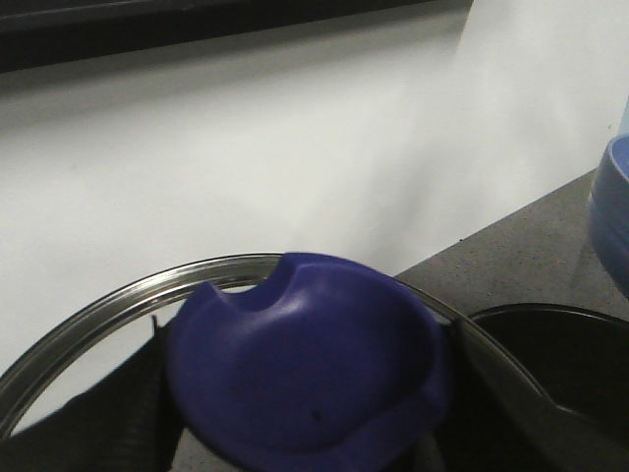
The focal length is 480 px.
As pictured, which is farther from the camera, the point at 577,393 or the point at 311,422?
the point at 577,393

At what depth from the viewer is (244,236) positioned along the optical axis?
1.305ft

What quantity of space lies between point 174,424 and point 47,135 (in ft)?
0.771

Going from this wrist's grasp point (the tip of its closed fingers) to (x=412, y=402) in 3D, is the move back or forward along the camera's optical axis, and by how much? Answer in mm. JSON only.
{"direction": "back", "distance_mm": 19}

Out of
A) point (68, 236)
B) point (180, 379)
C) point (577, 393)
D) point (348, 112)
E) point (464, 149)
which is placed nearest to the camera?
point (180, 379)

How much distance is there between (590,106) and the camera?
2.185 ft

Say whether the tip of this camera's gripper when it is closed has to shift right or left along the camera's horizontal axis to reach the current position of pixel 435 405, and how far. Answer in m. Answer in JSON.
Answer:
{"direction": "right", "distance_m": 0.024}

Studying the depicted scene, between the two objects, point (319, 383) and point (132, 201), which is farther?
point (132, 201)

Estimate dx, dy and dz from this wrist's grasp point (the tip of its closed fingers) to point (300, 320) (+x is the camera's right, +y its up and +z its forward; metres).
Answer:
(-0.003, 0.008, -0.001)

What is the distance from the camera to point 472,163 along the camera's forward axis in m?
0.554

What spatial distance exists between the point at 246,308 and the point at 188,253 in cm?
26.9

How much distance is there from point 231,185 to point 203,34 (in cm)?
13.8

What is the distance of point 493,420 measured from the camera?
88mm

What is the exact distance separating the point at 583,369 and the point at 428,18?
0.303 metres

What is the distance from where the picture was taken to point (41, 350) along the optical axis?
0.153 m

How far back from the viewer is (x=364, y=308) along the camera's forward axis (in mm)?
117

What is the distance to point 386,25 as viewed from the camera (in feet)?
1.314

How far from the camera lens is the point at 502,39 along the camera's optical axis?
1.629ft

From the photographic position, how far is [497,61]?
505 mm

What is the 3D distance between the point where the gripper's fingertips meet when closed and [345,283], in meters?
0.019

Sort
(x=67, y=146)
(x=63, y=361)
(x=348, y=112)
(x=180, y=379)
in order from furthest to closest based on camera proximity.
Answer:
(x=348, y=112) > (x=67, y=146) > (x=63, y=361) > (x=180, y=379)

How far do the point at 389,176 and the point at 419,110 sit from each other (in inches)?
2.69

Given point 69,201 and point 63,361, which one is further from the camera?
point 69,201

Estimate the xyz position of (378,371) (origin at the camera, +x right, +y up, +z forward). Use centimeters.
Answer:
(1.4, -3.4, 10.8)

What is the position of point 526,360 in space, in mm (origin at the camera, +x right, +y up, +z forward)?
(148, -101, 343)

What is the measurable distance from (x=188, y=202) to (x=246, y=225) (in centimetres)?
5.7

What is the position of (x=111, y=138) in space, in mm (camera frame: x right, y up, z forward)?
(-126, 49, 303)
